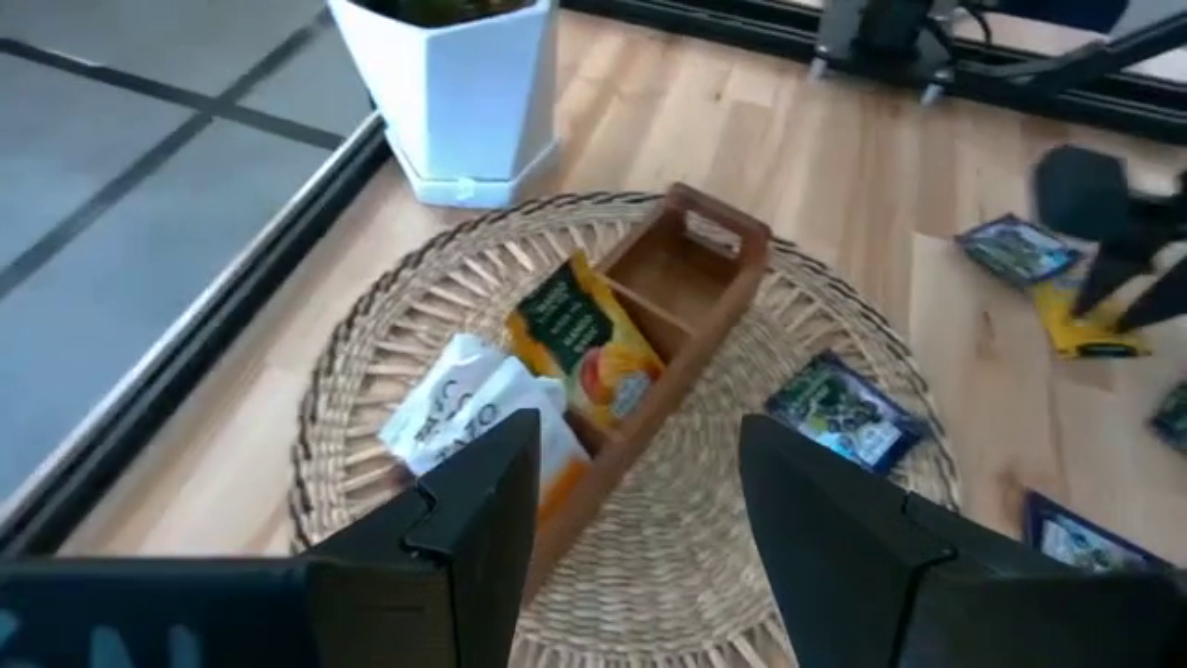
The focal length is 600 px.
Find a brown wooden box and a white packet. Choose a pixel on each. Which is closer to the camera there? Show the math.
Brown wooden box: pixel (681, 281), depth ≈ 40.6 cm
White packet: pixel (472, 359), depth ≈ 27.5 cm
Depths: 27.5 < 40.6
Answer: white packet
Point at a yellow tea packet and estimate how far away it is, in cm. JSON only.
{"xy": [579, 344], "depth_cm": 31.7}
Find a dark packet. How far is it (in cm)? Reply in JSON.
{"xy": [829, 405], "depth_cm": 35.3}
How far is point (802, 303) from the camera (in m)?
0.41
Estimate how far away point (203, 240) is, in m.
1.60
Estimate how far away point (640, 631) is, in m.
0.28
